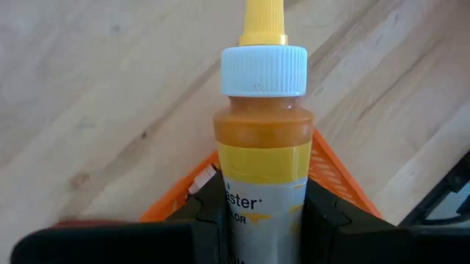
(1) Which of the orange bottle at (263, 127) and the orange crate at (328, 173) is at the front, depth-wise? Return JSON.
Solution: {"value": "orange bottle"}
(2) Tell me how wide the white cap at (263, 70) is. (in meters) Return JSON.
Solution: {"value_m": 0.013}
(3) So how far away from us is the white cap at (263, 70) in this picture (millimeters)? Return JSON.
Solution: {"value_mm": 65}
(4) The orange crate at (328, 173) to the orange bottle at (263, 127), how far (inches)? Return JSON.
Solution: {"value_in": 4.5}
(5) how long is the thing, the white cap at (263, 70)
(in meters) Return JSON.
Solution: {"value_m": 0.025}
